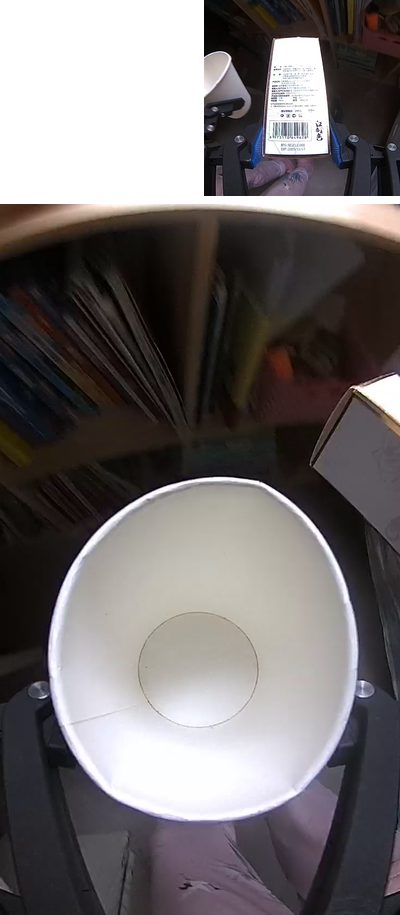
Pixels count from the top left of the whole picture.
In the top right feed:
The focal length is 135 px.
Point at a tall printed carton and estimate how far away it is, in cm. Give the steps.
Pixel: (296, 95)
Edge pixels: (265, 99), (326, 96)
Size in the image = √((326 − 265)² + (99 − 96)²) = 61 px
Actual size ≈ 4.5 cm
Depth = focal length × actual size / size in the image = 135 × 4.5 / 61 = 10.0 cm
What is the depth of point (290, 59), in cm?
11.4
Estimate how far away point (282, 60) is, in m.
0.113
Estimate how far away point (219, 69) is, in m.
0.161
